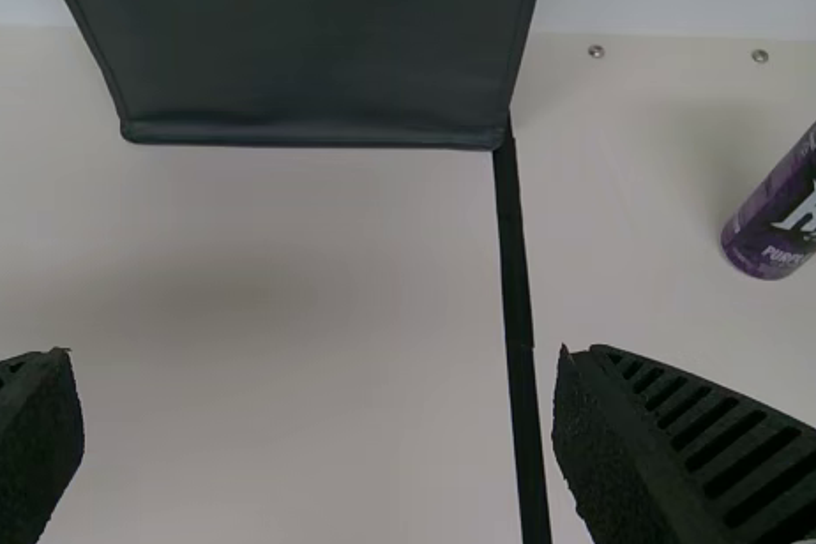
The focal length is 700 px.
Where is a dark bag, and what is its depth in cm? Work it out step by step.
Position in the image: (246, 22)
Opposite edges: (80, 23), (528, 23)
Span in the image = 528 − 80 = 448 px
Real span ≈ 28.7 cm
Distance from the camera = focal length × real span / span in the image = 700 × 28.7 / 448 = 44.8 cm
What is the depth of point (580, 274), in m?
0.49
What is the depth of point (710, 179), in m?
0.53
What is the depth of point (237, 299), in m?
0.48
